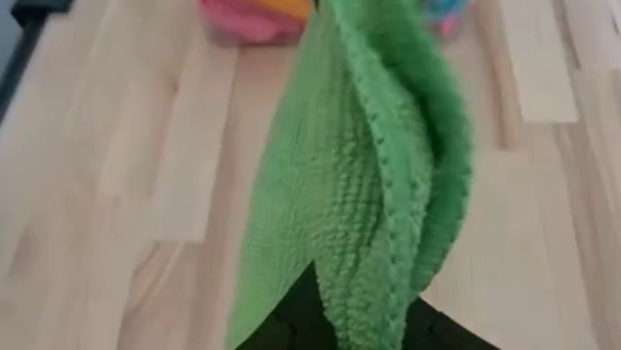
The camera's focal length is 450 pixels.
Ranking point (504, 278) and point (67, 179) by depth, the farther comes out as point (67, 179).
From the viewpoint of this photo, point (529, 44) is 38.1 cm away.
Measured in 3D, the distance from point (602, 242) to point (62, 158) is 39.8 cm.
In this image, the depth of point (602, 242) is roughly 29.2 cm.
